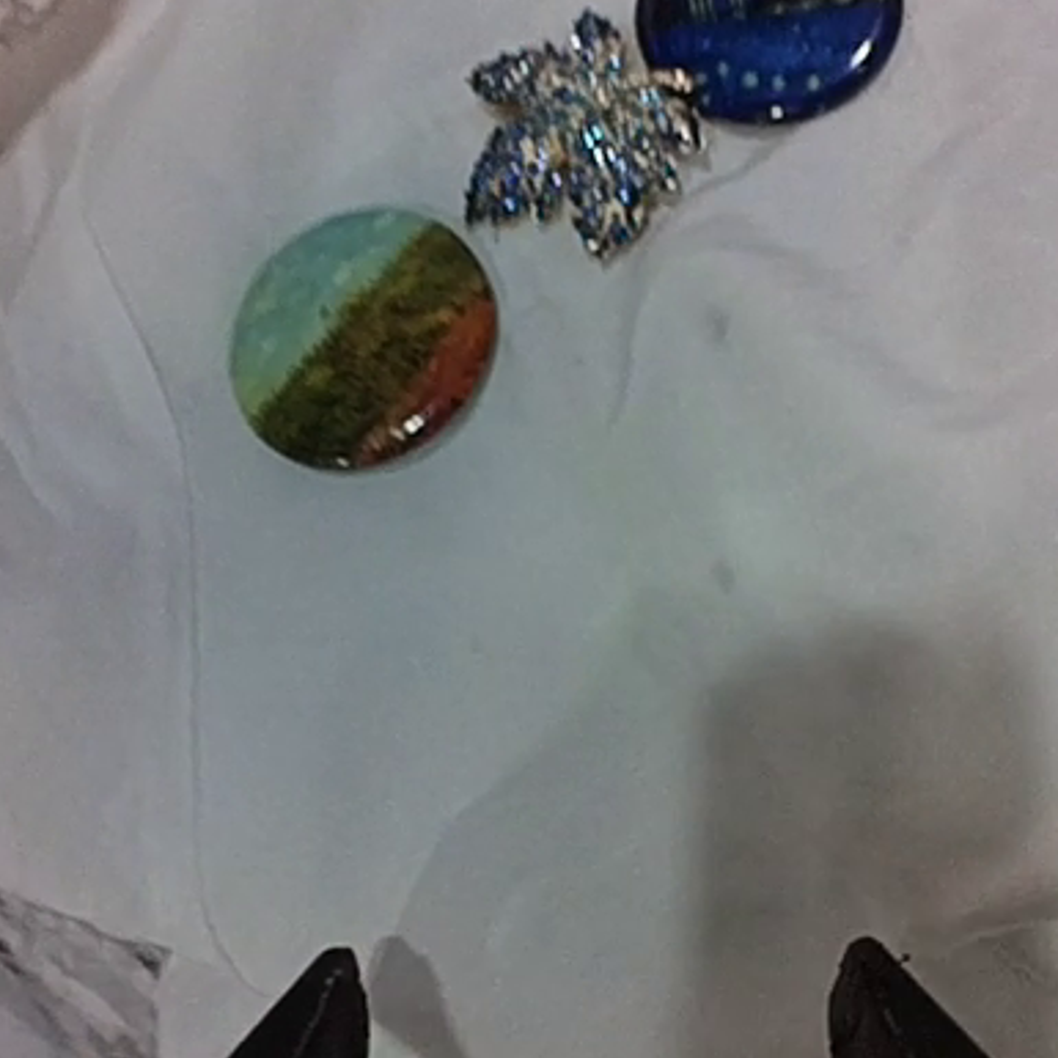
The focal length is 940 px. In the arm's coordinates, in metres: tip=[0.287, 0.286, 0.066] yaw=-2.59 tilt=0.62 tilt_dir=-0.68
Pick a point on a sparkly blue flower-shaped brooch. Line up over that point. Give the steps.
Sparkly blue flower-shaped brooch: pixel (597, 130)
Spot straight below the gripper: (651, 912)
Gap right in the image ≈ -0.004 m
Gap up in the image ≈ 0.119 m
Image right, in the arm's axes = (cos(yaw), sin(yaw)) = (cos(-2.59), sin(-2.59)) = (-0.852, -0.524)
Image up, in the arm's axes = (-sin(yaw), cos(yaw)) = (0.524, -0.852)
Move = gap right × image right + gap up × image up = -0.004 × (-0.852, -0.524) + 0.119 × (0.524, -0.852) = (0.066, -0.099) m
Goal = tip + move = (0.287, 0.286) + (0.066, -0.099) = (0.353, 0.187) m
Length of the move = √(0.066² + (-0.099)²) = 0.119 m
Lined up to begin with (within 0.02 m)? 0.119 ≥ 0.02, so no
